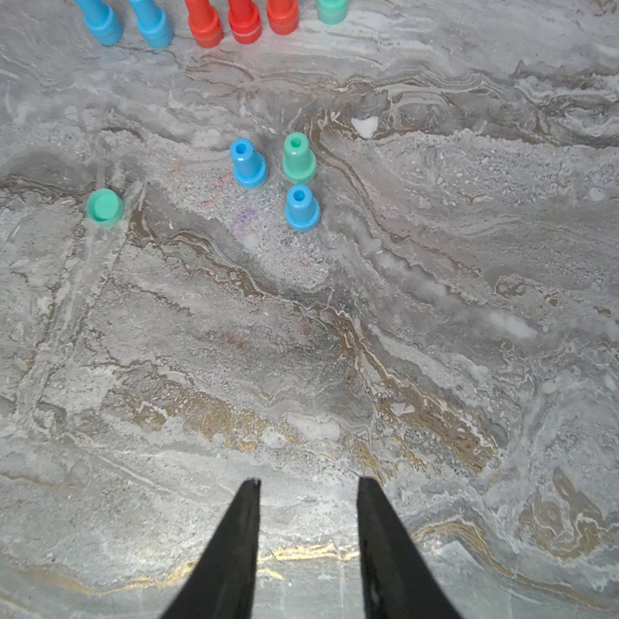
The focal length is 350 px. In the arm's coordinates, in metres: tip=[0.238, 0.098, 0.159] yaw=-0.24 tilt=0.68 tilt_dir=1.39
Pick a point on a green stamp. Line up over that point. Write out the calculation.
Green stamp: at (298, 158)
Spot straight below the gripper: (324, 430)
Offset right in the picture ≈ -0.018 m
Offset up in the picture ≈ 0.175 m
Picture right, in the arm's axes = (cos(yaw), sin(yaw)) = (cos(-0.24), sin(-0.24)) = (0.971, -0.238)
Picture up, in the arm's axes = (-sin(yaw), cos(yaw)) = (0.238, 0.971)
Move = offset right · picture right + offset up · picture up = -0.018 · (0.971, -0.238) + 0.175 · (0.238, 0.971) = (0.024, 0.174) m
Goal = tip + move = (0.238, 0.098) + (0.024, 0.174) = (0.262, 0.272) m
Length of the move = √(0.024² + 0.174²) = 0.176 m
Lined up before moving (within 0.02 m)? 0.176 ≥ 0.02, so no
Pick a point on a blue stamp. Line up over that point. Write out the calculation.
Blue stamp: at (249, 162)
Spot straight below the gripper: (324, 430)
Offset right in the picture ≈ -0.054 m
Offset up in the picture ≈ 0.173 m
Picture right, in the arm's axes = (cos(yaw), sin(yaw)) = (cos(-0.24), sin(-0.24)) = (0.971, -0.238)
Picture up, in the arm's axes = (-sin(yaw), cos(yaw)) = (0.238, 0.971)
Move = offset right · picture right + offset up · picture up = -0.054 · (0.971, -0.238) + 0.173 · (0.238, 0.971) = (-0.011, 0.181) m
Goal = tip + move = (0.238, 0.098) + (-0.011, 0.181) = (0.227, 0.279) m
Length of the move = √((-0.011)² + 0.181²) = 0.181 m
Lined up before moving (within 0.02 m)? 0.181 ≥ 0.02, so no
